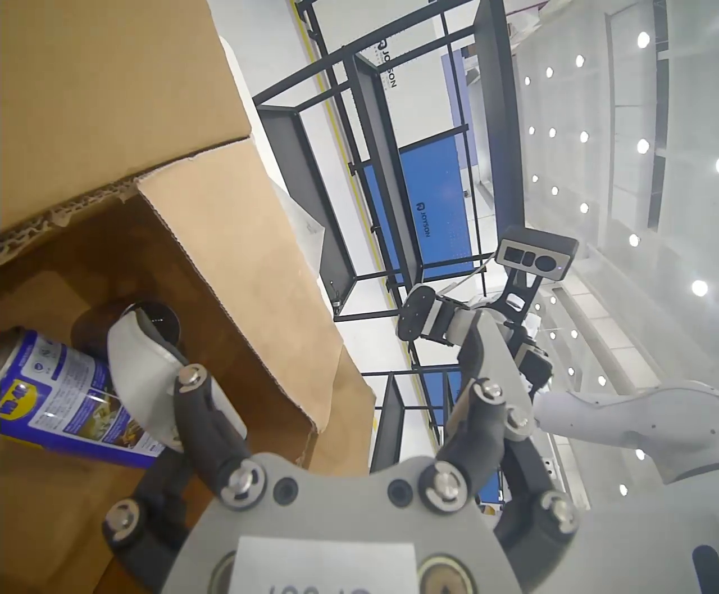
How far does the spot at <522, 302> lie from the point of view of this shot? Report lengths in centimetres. 32.0 centimetres.
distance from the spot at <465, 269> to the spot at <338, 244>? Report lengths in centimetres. 217.2 centimetres.
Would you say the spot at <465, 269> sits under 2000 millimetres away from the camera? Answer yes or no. No.
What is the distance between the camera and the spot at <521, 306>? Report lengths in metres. 0.315 metres.
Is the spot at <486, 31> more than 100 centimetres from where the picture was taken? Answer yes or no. No.
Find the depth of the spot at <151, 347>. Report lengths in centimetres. 8.3 centimetres.
